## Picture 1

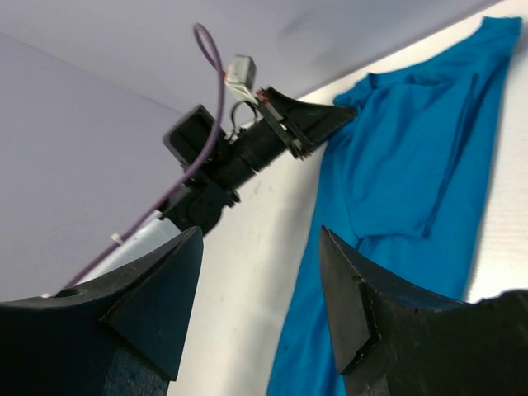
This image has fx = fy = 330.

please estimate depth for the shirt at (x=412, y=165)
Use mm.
approx. 335 mm

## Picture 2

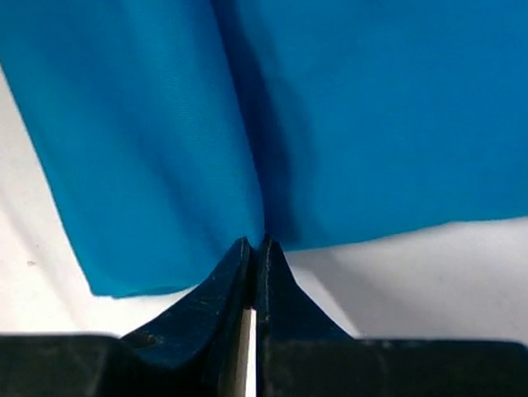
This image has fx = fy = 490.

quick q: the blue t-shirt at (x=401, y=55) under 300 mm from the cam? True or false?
true

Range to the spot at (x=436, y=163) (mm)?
approx. 123 mm

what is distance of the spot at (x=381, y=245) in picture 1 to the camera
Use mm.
approx. 336 mm

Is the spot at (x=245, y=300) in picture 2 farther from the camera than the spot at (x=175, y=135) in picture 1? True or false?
false

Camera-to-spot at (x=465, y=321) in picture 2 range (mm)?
approx. 138 mm

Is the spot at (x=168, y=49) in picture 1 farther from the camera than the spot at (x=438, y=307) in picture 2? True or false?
true

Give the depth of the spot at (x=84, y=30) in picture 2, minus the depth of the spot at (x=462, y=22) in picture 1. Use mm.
-193 mm

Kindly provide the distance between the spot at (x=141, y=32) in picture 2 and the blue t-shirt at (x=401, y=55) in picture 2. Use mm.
approx. 77 mm

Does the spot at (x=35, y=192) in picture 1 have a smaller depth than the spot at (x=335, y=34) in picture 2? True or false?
false

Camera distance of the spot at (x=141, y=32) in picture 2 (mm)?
approx. 147 mm

